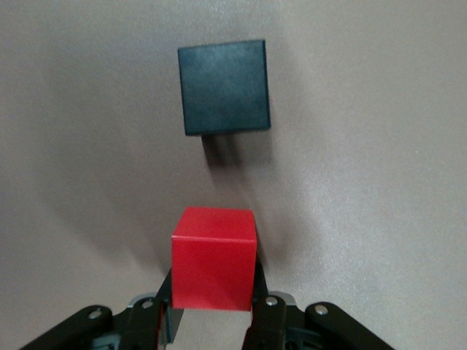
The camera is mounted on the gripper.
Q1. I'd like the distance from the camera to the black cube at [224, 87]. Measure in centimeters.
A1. I'd estimate 10.1 cm.

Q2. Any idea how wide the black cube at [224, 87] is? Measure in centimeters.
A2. About 3.1 cm, judging by the image.

